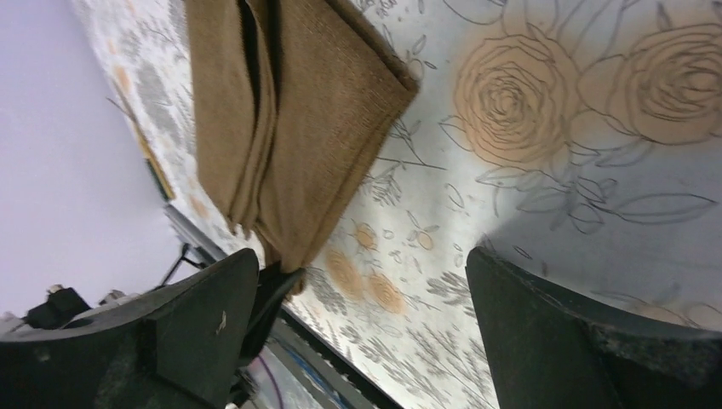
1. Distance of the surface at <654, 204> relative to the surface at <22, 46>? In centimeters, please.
I'd say 82.3 cm.
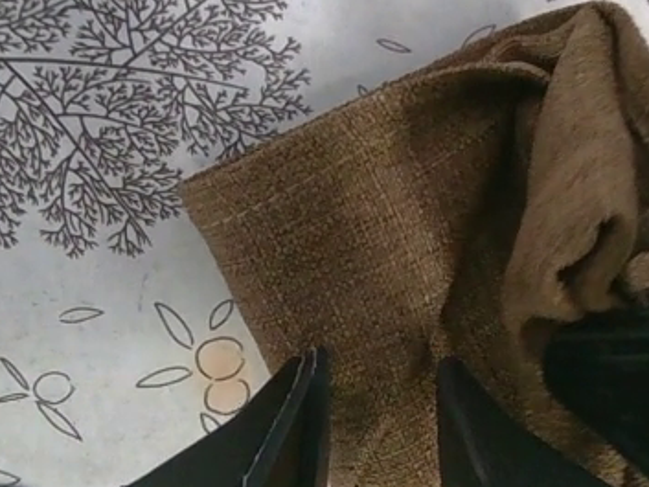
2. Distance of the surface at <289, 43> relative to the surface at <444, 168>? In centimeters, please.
I'd say 4.0 cm.
